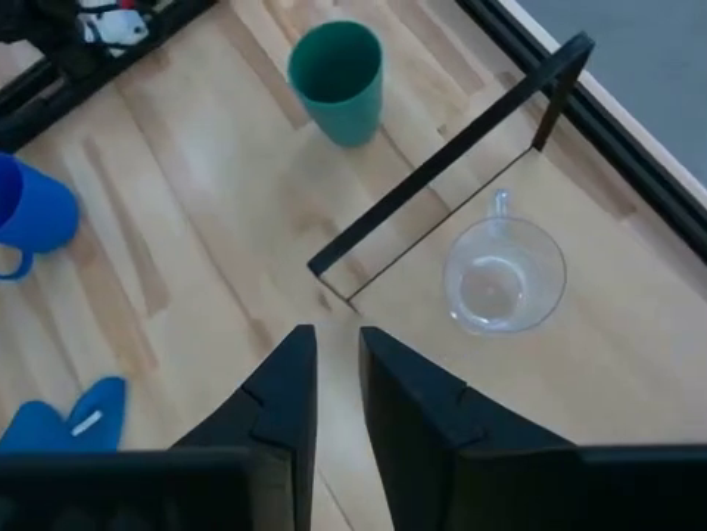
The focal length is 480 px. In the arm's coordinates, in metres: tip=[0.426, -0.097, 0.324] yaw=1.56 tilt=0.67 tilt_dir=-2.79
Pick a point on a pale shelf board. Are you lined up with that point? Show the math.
Pale shelf board: at (659, 368)
Spot straight below the gripper: (418, 379)
Offset right in the picture ≈ 0.169 m
Offset up in the picture ≈ 0.006 m
Picture right, in the arm's axes = (cos(yaw), sin(yaw)) = (cos(1.56), sin(1.56)) = (0.011, 1.000)
Picture up, in the arm's axes = (-sin(yaw), cos(yaw)) = (-1.000, 0.011)
Move = offset right * picture right + offset up * picture up = 0.169 * (0.011, 1.000) + 0.006 * (-1.000, 0.011) = (-0.004, 0.169) m
New position = tip + move = (0.426, -0.097) + (-0.004, 0.169) = (0.422, 0.072) m
Length of the move = sqrt((-0.004)^2 + 0.169^2) = 0.169 m
Lined up (within 0.02 m)? 0.169 >= 0.02, so no
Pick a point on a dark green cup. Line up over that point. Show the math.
Dark green cup: at (336, 81)
Spot straight below the gripper: (418, 379)
Offset right in the picture ≈ -0.056 m
Offset up in the picture ≈ 0.263 m
Picture right, in the arm's axes = (cos(yaw), sin(yaw)) = (cos(1.56), sin(1.56)) = (0.011, 1.000)
Picture up, in the arm's axes = (-sin(yaw), cos(yaw)) = (-1.000, 0.011)
Move = offset right * picture right + offset up * picture up = -0.056 * (0.011, 1.000) + 0.263 * (-1.000, 0.011) = (-0.264, -0.053) m
New position = tip + move = (0.426, -0.097) + (-0.264, -0.053) = (0.162, -0.150) m
Length of the move = sqrt((-0.264)^2 + (-0.053)^2) = 0.269 m
Lined up before the move (within 0.02 m)? 0.269 >= 0.02, so no
